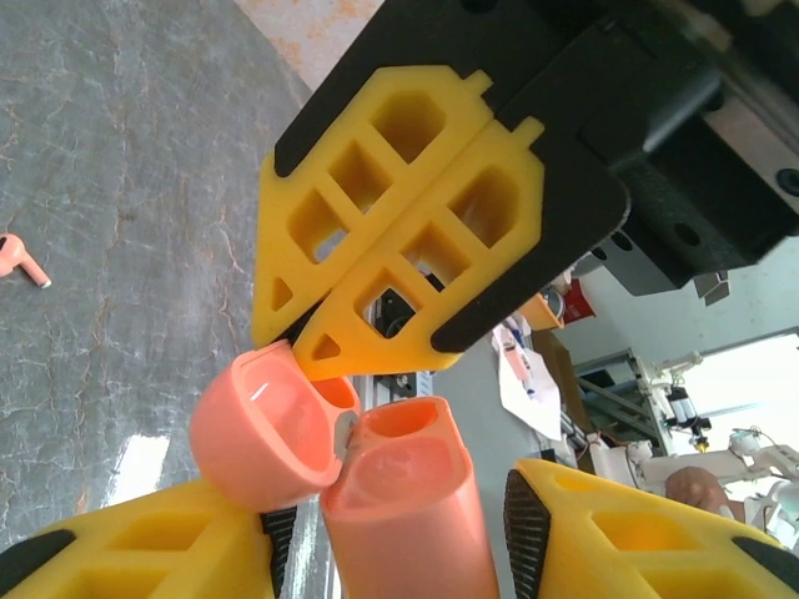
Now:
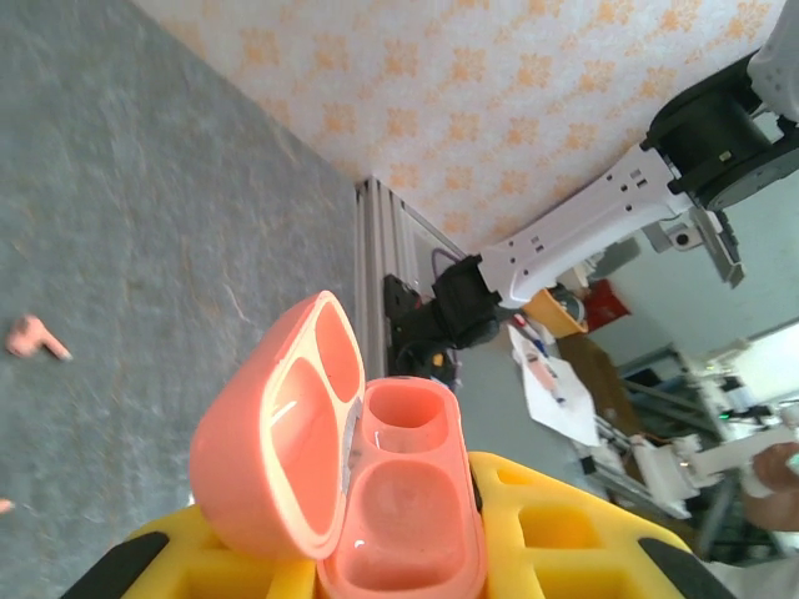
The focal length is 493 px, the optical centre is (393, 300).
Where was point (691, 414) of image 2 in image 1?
[635, 418]
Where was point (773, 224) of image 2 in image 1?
hidden
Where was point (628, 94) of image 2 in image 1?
hidden
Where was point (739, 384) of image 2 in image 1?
[683, 396]
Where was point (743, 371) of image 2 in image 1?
[688, 383]
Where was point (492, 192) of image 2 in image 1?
hidden
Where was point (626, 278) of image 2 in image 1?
[596, 281]
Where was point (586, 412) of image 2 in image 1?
[553, 406]
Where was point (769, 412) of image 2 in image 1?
[708, 425]
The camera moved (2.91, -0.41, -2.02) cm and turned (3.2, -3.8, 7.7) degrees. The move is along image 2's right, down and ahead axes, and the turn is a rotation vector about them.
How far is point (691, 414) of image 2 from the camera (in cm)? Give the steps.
Match in image 1: (635, 418)
Lens distortion: small
With the camera's turn undone = (635, 418) rotated by (-3.2, 3.8, -7.7) degrees = (697, 415)
Disparity in x = 697 - 691 = 6 px, too small to triangulate
Depth ~ 329.5 cm
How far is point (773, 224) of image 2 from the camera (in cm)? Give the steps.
Match in image 1: hidden, so can't triangulate
Depth ~ 284.5 cm
